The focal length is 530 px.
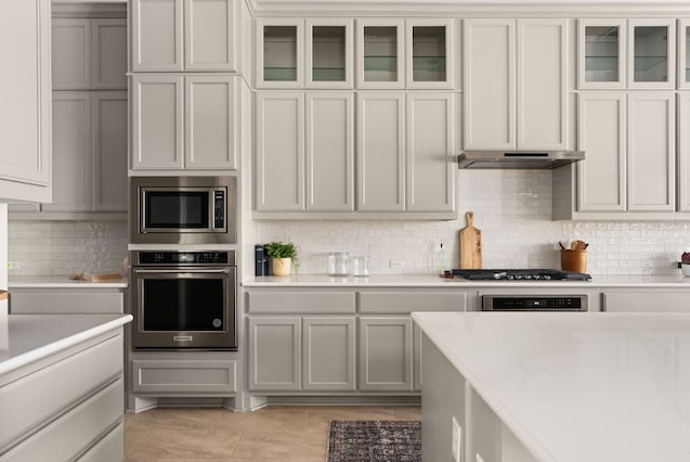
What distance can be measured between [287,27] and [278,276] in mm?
1954

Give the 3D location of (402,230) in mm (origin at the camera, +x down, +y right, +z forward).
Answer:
(-5, 488, 4485)

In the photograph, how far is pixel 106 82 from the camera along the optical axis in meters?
4.01

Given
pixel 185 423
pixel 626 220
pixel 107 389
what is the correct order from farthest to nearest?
pixel 626 220, pixel 185 423, pixel 107 389

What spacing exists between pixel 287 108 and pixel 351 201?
0.87m

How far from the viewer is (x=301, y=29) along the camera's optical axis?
4113 millimetres

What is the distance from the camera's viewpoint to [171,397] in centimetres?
380

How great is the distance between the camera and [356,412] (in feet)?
12.3

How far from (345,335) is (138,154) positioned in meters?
1.94

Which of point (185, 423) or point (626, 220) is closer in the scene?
point (185, 423)

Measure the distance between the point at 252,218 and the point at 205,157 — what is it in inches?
25.8

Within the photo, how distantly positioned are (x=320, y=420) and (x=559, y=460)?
119 inches

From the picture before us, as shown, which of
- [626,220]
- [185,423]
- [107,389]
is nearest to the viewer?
[107,389]

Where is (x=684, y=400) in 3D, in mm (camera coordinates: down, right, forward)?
(342, 685, 1066)

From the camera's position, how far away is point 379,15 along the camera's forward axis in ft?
13.5

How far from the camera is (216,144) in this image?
12.2ft

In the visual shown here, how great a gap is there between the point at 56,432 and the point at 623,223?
172 inches

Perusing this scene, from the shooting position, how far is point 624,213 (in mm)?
4108

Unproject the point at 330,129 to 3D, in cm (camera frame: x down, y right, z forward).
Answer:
(-79, -11, 411)

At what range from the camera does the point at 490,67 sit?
4.12 metres

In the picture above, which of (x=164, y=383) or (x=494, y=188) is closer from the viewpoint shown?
(x=164, y=383)

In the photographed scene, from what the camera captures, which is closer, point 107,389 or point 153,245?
point 107,389

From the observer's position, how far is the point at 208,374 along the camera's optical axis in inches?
147
